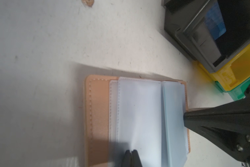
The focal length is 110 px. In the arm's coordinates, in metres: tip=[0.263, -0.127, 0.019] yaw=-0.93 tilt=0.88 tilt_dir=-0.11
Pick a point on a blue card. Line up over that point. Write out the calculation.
Blue card: pixel (214, 24)
Spot straight below the gripper: (122, 151)
Offset right in the image ≈ 0.117 m
Offset up in the image ≈ 0.140 m
Image right, in the arm's axes = (cos(yaw), sin(yaw)) = (cos(-0.93), sin(-0.93)) = (0.598, -0.802)
Image up, in the arm's axes = (-sin(yaw), cos(yaw)) = (0.802, 0.598)
Move = offset right * image right + offset up * image up = 0.117 * (0.598, -0.802) + 0.140 * (0.802, 0.598) = (0.182, -0.010) m
Target = tip + move = (0.263, -0.127) + (0.182, -0.010) = (0.445, -0.137) m
Length of the move = sqrt(0.182^2 + (-0.010)^2) = 0.182 m
Lined up already (within 0.02 m)? 0.182 >= 0.02, so no
